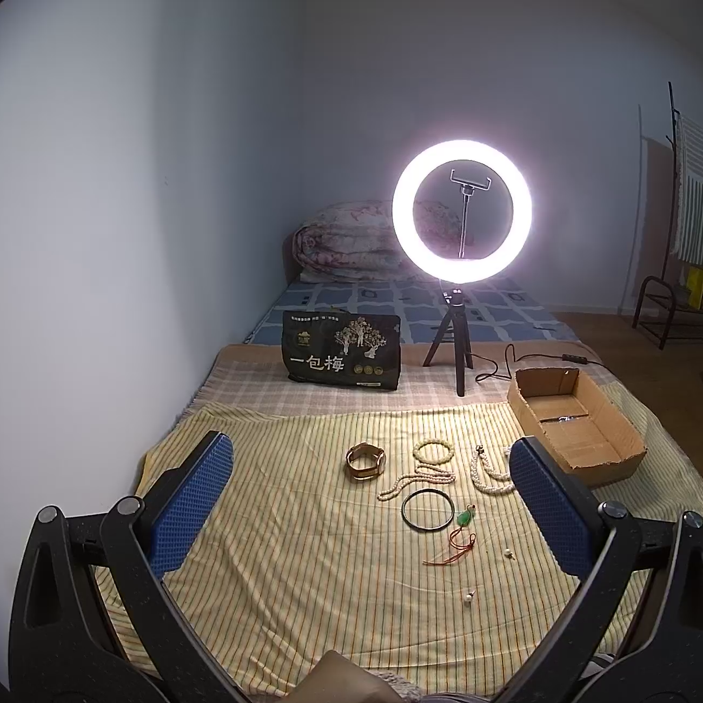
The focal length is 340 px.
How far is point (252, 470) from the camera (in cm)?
45.4
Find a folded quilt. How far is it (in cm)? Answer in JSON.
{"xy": [351, 244], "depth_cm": 130.9}
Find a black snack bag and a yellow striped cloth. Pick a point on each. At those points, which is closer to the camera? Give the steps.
Black snack bag: pixel (340, 352), depth ≈ 64.8 cm
Yellow striped cloth: pixel (286, 541), depth ≈ 35.5 cm
Compare the depths: 35.5 < 64.8
Closer to the camera: yellow striped cloth
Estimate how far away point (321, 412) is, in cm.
59.0
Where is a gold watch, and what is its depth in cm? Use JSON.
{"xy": [365, 461], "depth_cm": 48.6}
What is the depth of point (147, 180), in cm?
42.4
